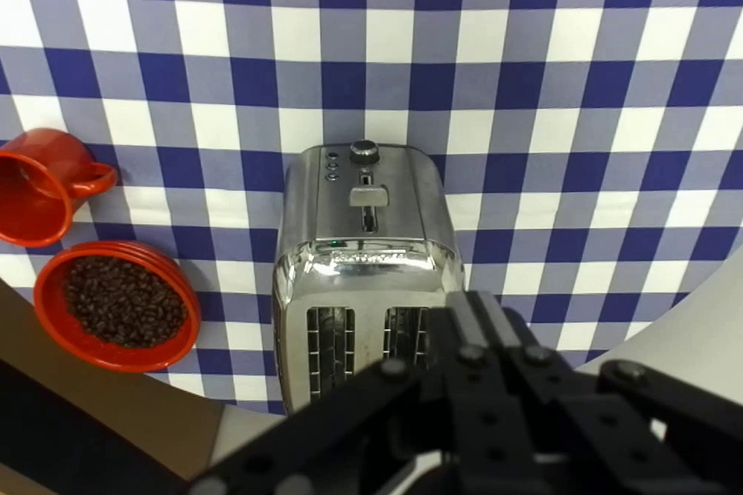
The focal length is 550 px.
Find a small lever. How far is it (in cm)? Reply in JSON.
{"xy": [368, 196], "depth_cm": 39.8}
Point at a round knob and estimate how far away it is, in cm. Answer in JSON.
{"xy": [364, 151], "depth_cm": 47.1}
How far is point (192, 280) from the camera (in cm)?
61.3
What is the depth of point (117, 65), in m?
0.487
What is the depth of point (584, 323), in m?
0.640
